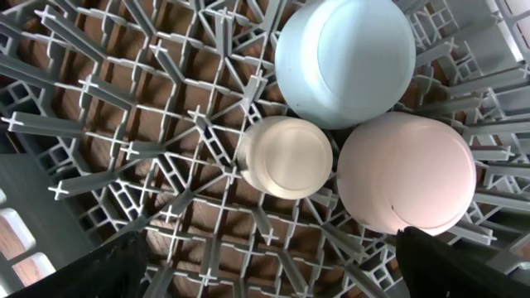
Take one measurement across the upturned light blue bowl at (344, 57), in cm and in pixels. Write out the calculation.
True span ≈ 11.3 cm
Edge pixels: (275, 64), (415, 64)
Span in the image = 415 - 275 = 140 px
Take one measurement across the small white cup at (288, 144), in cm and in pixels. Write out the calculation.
True span ≈ 5.6 cm
Edge pixels: (272, 194), (297, 118)
Span in the image = sqrt((297 - 272)^2 + (194 - 118)^2) = 80 px
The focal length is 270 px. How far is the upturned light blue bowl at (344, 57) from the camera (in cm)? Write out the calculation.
Distance from the camera = focal length * true span / span in the image = 270 * 11.3 / 140 = 21.8 cm
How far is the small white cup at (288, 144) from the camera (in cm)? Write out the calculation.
Distance from the camera = focal length * true span / span in the image = 270 * 5.6 / 80 = 18.9 cm
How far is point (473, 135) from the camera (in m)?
0.31
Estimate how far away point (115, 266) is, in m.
0.08
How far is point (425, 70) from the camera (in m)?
0.30
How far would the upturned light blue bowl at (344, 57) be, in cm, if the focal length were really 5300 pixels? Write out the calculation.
Distance from the camera = focal length * true span / span in the image = 5300 * 11.3 / 140 = 427.8 cm
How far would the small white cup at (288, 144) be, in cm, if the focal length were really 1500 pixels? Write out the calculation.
Distance from the camera = focal length * true span / span in the image = 1500 * 5.6 / 80 = 105.0 cm
